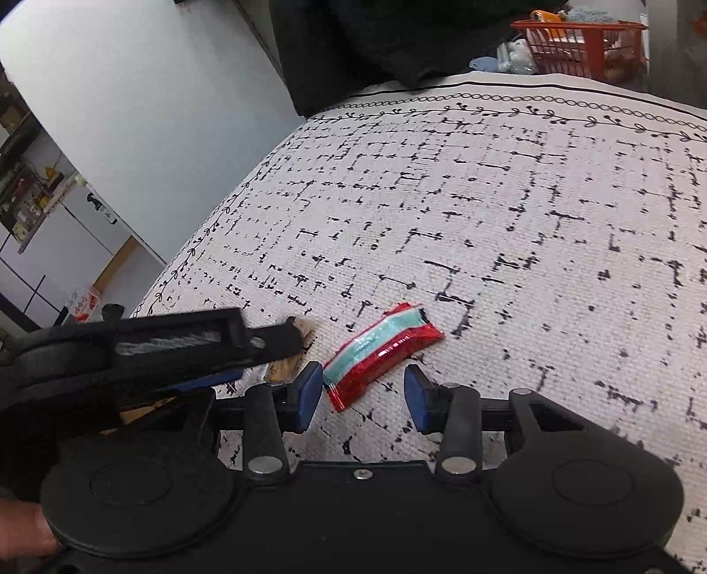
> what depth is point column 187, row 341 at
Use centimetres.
9.2
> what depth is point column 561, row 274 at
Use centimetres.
15.0
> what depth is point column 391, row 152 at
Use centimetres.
28.3
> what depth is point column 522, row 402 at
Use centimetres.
8.0
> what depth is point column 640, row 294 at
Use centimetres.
12.0
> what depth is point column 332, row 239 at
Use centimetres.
25.2
